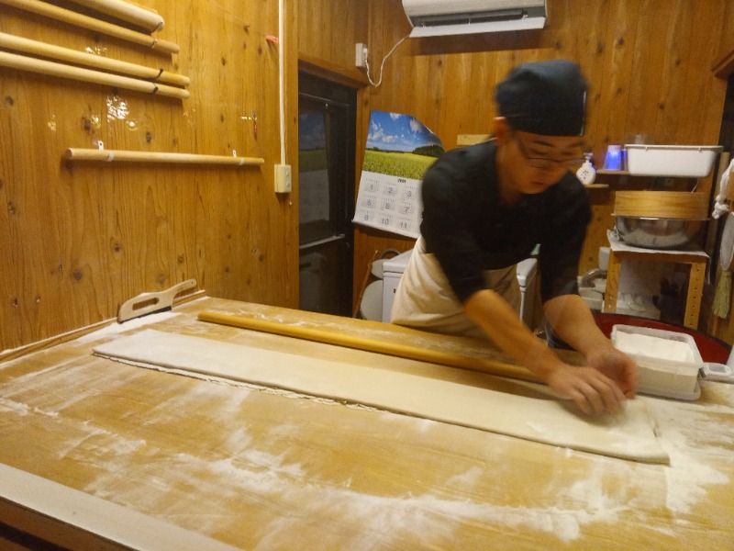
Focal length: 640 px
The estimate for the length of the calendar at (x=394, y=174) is 0.54 metres.
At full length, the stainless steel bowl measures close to 0.28 metres.
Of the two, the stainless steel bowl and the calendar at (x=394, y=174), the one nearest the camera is the stainless steel bowl.
